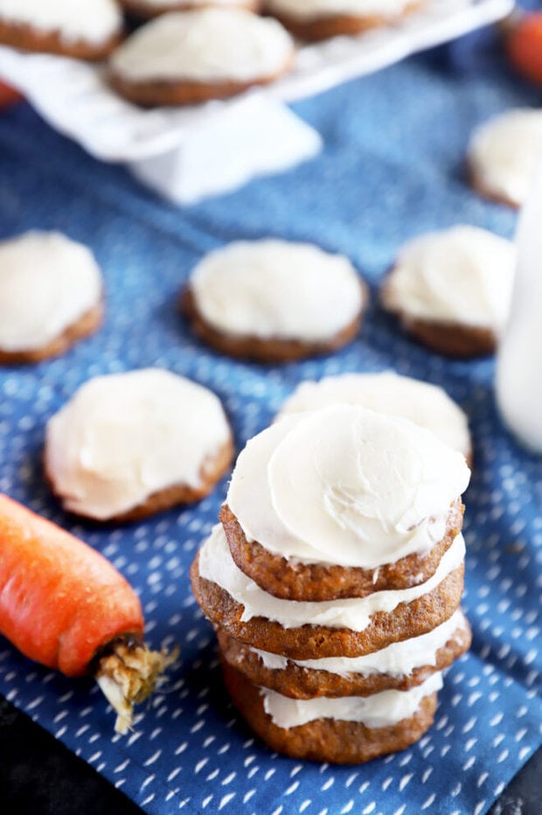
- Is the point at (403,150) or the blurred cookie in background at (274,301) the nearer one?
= blurred cookie in background at (274,301)
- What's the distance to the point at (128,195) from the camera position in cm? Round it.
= 61
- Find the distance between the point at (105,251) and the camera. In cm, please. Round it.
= 58
